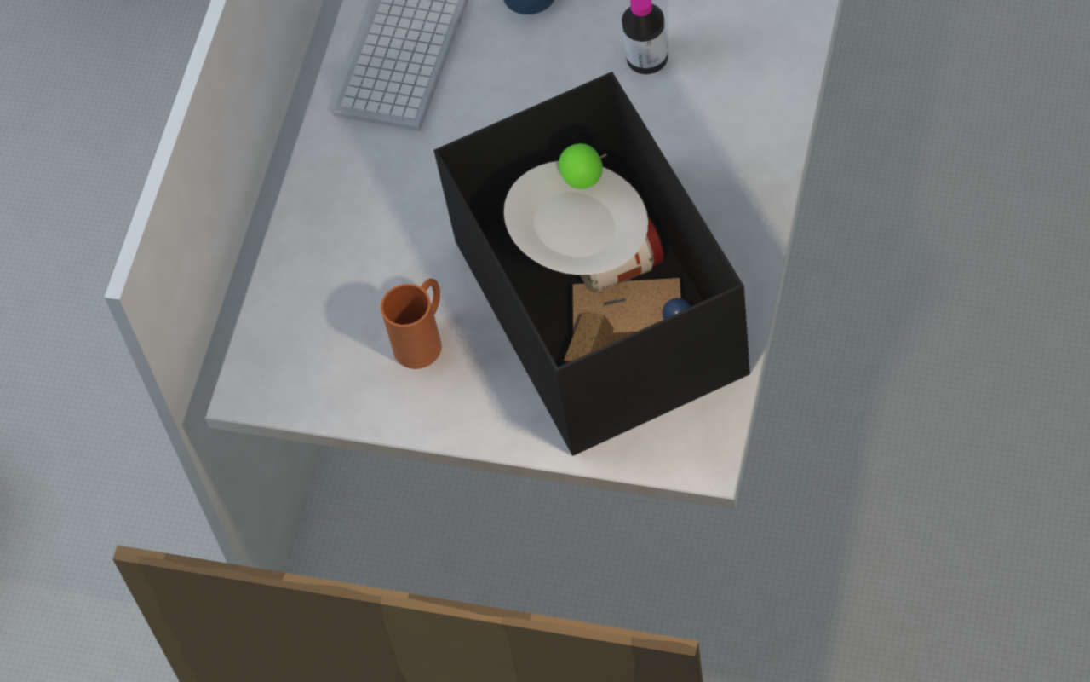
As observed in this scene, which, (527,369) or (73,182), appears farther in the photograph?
(73,182)

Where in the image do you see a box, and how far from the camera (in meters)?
(589,336), 3.407 meters

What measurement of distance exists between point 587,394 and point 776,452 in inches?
35.56

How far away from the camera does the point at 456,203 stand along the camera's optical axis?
11.297 ft

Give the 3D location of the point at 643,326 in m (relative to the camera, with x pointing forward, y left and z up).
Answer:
(3.453, -0.129, 0.020)

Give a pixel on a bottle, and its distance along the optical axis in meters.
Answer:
[645, 37], 3.656 meters

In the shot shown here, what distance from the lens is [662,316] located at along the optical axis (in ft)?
11.256

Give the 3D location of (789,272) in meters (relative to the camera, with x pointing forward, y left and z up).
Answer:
(4.324, -0.403, 0.113)

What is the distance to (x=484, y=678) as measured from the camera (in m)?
3.333

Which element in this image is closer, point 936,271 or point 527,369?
point 527,369

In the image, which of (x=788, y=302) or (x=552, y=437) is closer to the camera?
(x=552, y=437)

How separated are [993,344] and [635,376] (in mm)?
1071

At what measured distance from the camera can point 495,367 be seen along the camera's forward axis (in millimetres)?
3506

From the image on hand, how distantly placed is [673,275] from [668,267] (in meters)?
0.016

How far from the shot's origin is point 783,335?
426.3cm

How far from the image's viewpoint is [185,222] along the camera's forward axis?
11.318 feet

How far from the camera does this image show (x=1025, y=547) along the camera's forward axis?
402.6cm

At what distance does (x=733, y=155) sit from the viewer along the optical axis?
3643 millimetres

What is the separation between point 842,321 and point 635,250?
0.944m
